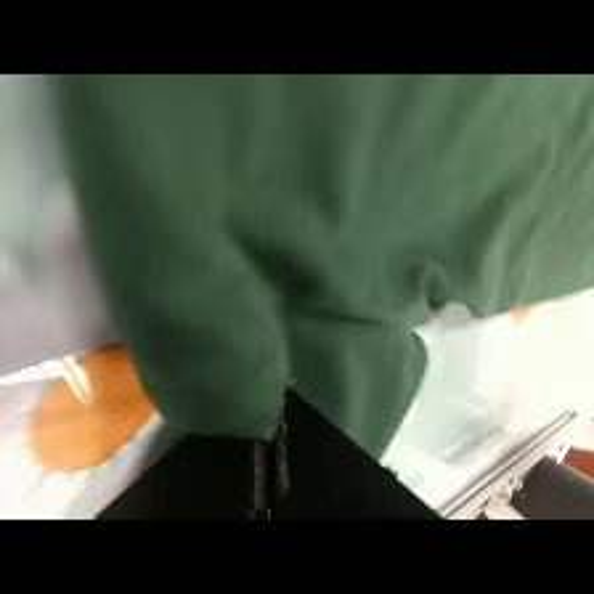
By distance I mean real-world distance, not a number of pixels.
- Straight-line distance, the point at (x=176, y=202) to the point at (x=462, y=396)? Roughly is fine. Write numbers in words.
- two hundred eighty-two millimetres
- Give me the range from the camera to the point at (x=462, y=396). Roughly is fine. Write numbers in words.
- three hundred eighty-seven millimetres
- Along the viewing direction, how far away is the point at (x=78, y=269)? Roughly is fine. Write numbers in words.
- one hundred forty-three millimetres
